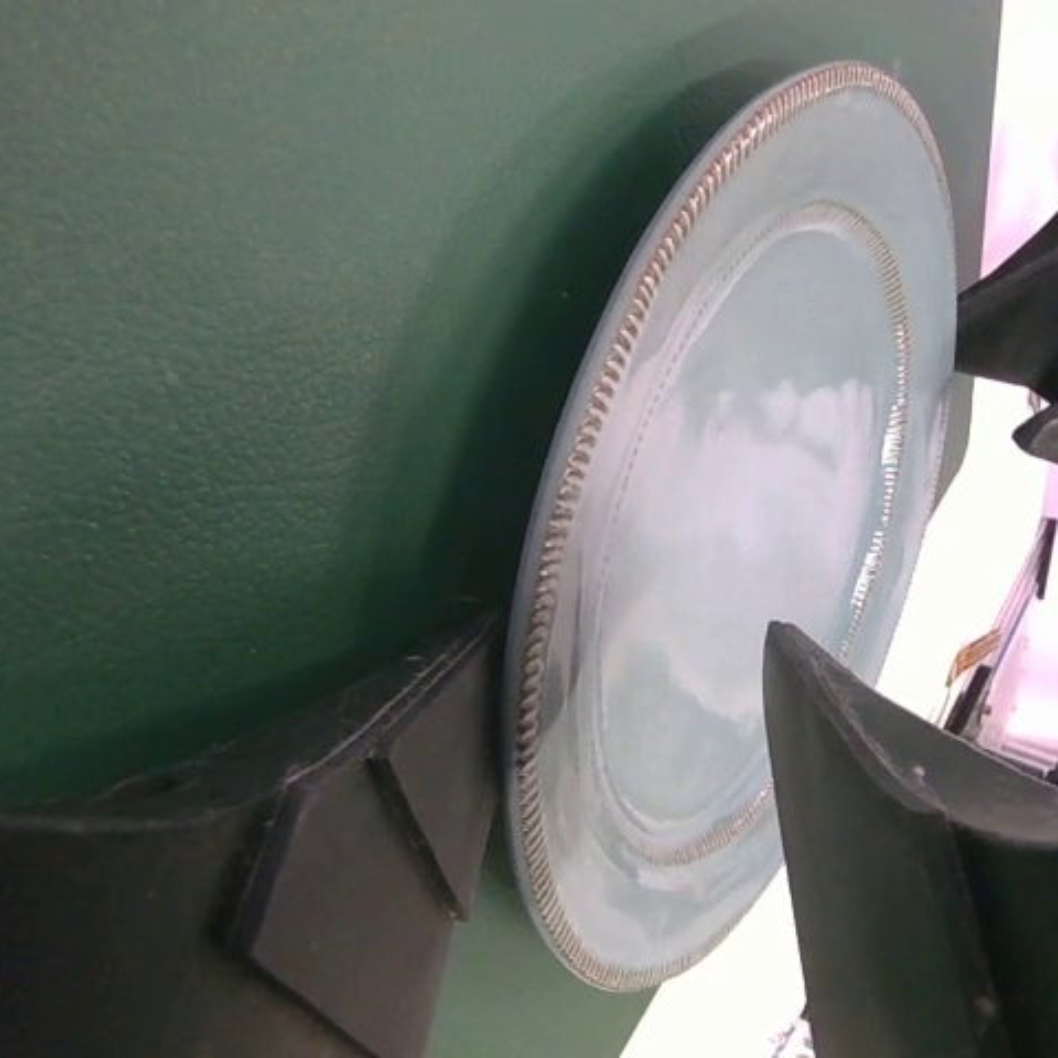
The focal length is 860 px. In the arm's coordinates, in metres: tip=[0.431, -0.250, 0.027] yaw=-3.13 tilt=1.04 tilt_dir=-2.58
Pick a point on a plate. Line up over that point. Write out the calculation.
Plate: at (741, 472)
Going straight down, the gripper lands at: (583, 616)
Error right in the picture ≈ 0.067 m
Error up in the picture ≈ 0.005 m
Picture right, in the arm's axes = (cos(yaw), sin(yaw)) = (cos(-3.13), sin(-3.13)) = (-1.000, -0.012)
Picture up, in the arm's axes = (-sin(yaw), cos(yaw)) = (0.012, -1.000)
Move = error right × picture right + error up × picture up = 0.067 × (-1.000, -0.012) + 0.005 × (0.012, -1.000) = (-0.067, -0.006) m
New position = tip + move = (0.431, -0.250) + (-0.067, -0.006) = (0.364, -0.256) m
Length of the move = √((-0.067)² + (-0.006)²) = 0.067 m
Lined up already (within 0.02 m)? 0.067 ≥ 0.02, so no
